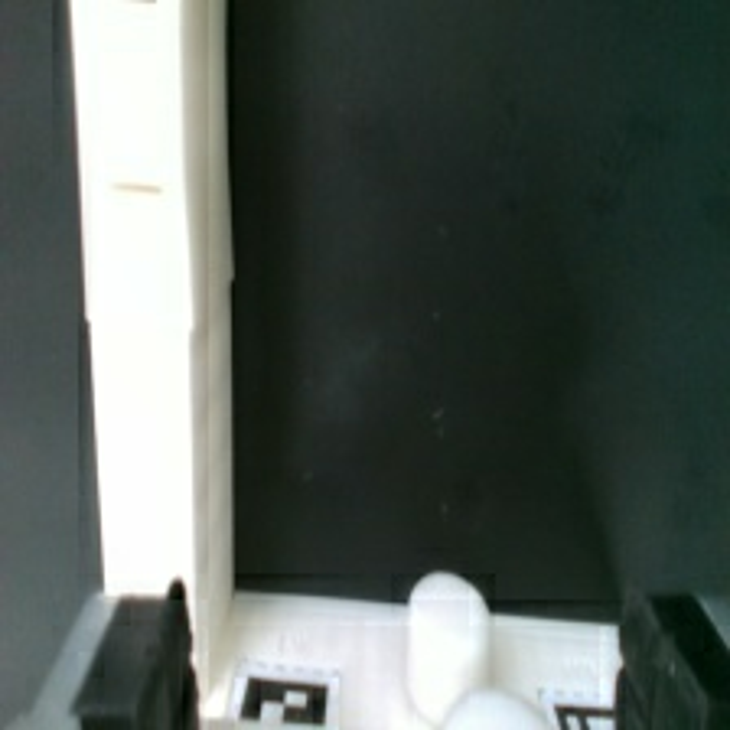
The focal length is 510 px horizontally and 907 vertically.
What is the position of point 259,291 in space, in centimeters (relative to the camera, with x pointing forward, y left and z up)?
(13.4, 2.9, 1.0)

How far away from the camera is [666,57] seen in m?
0.122

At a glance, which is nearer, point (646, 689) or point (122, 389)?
point (646, 689)

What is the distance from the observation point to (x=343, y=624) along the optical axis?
0.476 feet

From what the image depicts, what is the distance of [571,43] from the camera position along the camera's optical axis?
0.122 metres

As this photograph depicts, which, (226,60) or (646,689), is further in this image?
(226,60)

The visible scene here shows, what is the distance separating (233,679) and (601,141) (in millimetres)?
116

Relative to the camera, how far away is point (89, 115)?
99 millimetres

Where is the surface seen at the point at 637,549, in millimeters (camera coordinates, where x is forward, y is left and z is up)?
(143, -74, -30)

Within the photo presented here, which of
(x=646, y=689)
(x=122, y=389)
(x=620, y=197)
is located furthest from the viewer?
(x=620, y=197)

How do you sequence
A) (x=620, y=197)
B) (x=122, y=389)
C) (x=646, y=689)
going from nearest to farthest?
(x=646, y=689) < (x=122, y=389) < (x=620, y=197)

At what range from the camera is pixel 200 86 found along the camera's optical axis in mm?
108

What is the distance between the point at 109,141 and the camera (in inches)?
3.91

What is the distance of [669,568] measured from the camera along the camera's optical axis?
14.4 cm

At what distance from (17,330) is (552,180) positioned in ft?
0.459

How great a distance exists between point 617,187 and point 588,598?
6.5cm

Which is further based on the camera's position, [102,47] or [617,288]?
[617,288]

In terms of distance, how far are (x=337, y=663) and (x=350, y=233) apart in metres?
0.060

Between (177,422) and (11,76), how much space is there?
0.225 feet

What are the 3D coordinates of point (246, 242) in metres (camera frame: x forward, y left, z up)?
(0.132, 0.032, 0.017)

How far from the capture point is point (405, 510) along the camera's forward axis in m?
0.143

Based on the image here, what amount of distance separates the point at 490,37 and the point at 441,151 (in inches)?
0.72

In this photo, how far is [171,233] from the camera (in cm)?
10.3
